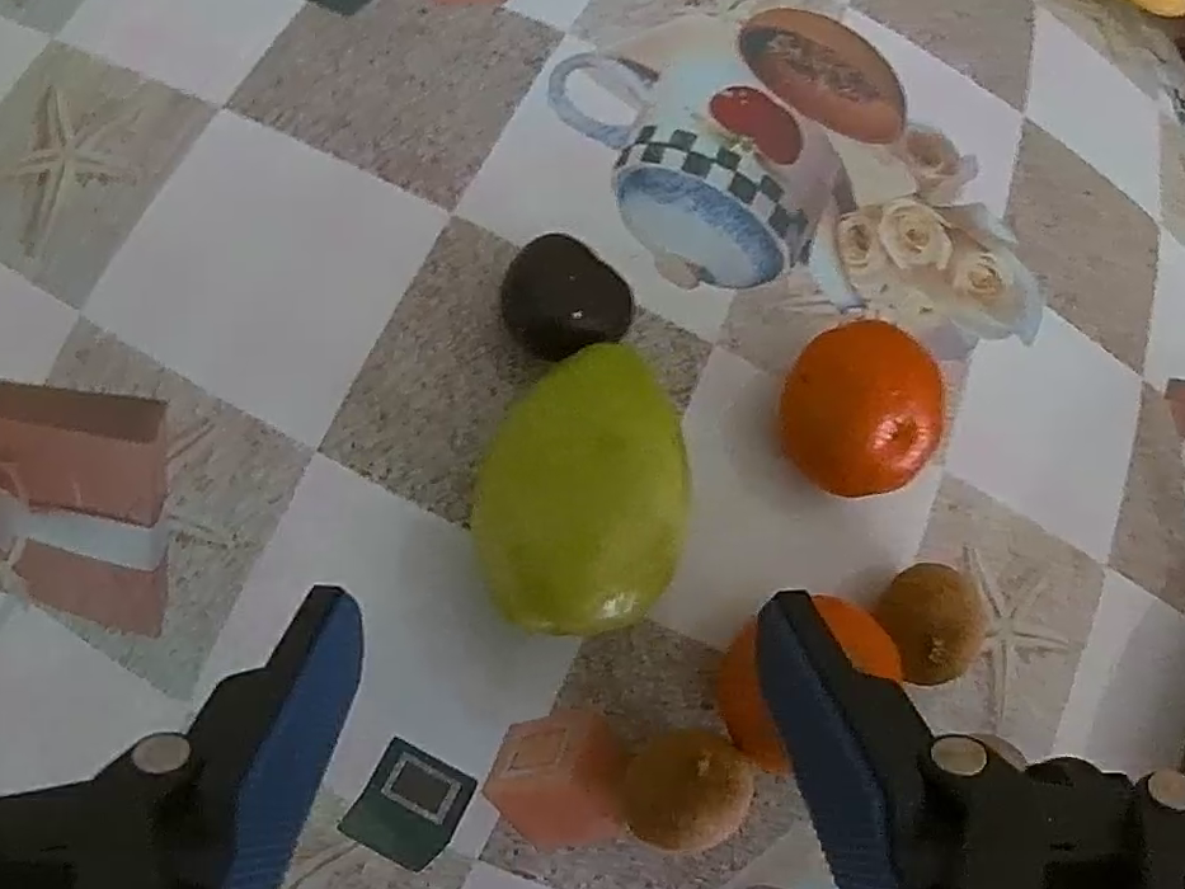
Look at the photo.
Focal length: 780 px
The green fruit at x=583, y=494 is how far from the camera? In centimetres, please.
13.6 centimetres
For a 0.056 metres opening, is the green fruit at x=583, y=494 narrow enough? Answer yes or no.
yes
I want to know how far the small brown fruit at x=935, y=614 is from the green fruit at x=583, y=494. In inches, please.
3.2 inches
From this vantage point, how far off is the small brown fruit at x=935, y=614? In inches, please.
5.8 inches
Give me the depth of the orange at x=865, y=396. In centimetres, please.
14.8 centimetres
